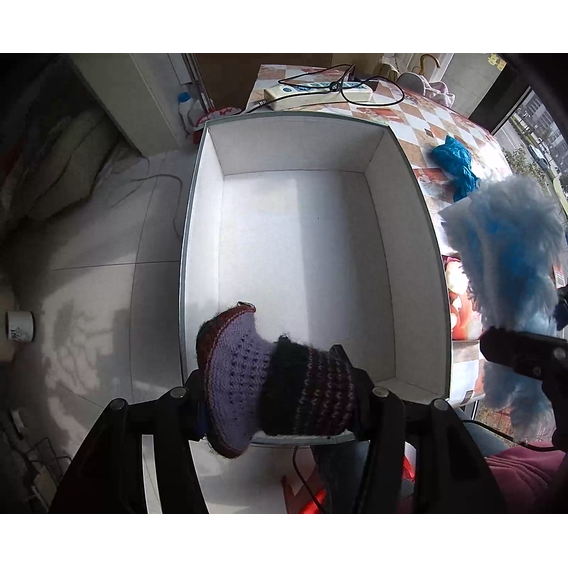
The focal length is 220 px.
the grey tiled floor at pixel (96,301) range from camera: 813 mm
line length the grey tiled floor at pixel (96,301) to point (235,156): 1062 mm
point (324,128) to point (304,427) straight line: 265 mm
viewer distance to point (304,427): 74 mm
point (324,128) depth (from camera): 186 mm
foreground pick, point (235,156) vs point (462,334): Point (462,334)
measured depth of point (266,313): 233 mm
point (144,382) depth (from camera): 761 mm
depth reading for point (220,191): 247 mm
